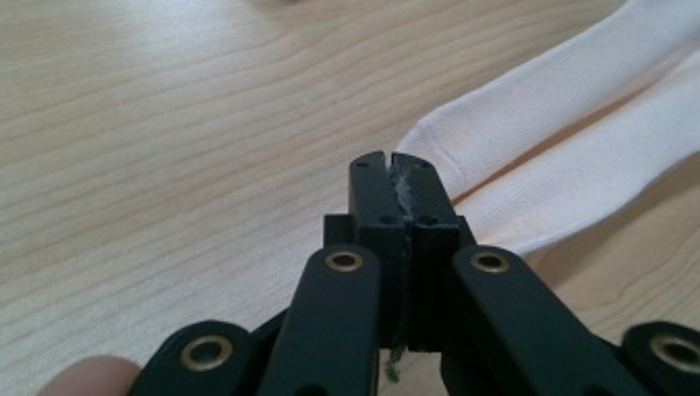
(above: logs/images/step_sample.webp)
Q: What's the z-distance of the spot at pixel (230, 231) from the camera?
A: 129mm
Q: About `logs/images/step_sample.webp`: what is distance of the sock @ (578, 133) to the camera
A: 160mm
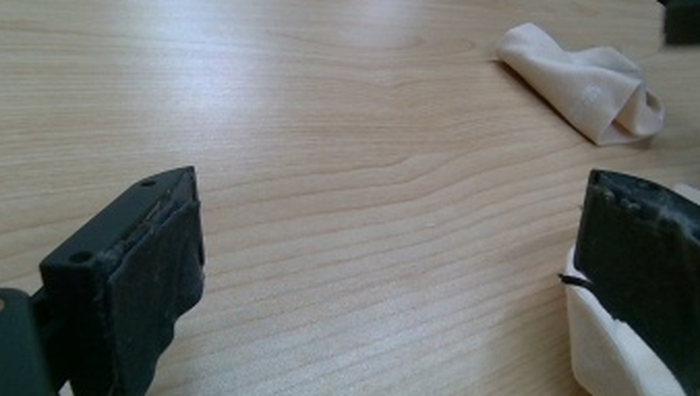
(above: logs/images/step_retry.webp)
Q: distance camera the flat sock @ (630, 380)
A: 104mm
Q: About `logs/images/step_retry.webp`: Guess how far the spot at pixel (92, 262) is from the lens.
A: 60mm
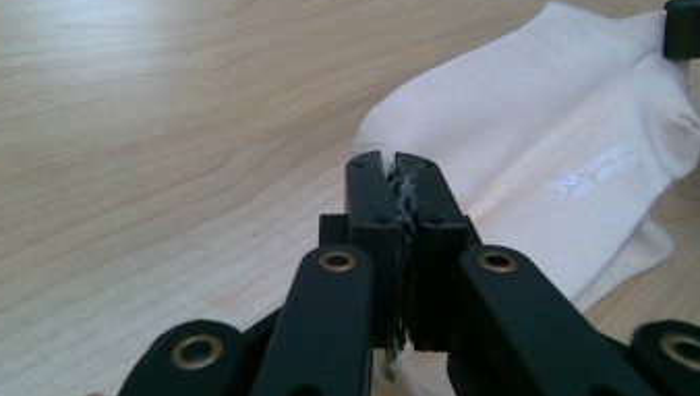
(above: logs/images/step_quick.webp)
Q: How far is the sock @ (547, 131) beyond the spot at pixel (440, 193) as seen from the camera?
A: 53mm
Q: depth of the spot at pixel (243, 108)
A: 200mm
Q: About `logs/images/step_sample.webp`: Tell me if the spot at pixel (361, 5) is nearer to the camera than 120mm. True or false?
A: False
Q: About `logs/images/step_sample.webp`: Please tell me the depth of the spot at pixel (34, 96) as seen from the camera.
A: 140mm
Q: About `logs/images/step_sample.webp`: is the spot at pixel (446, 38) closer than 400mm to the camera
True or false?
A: True
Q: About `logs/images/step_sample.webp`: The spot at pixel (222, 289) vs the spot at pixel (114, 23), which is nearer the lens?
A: The spot at pixel (222, 289)
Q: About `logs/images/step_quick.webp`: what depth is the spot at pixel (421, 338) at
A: 85mm
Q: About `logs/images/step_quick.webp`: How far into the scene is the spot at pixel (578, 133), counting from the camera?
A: 145mm
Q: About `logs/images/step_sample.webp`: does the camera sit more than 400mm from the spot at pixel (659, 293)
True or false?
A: False
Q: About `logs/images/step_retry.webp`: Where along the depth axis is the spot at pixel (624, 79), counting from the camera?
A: 243mm
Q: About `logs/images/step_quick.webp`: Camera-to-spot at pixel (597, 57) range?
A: 168mm
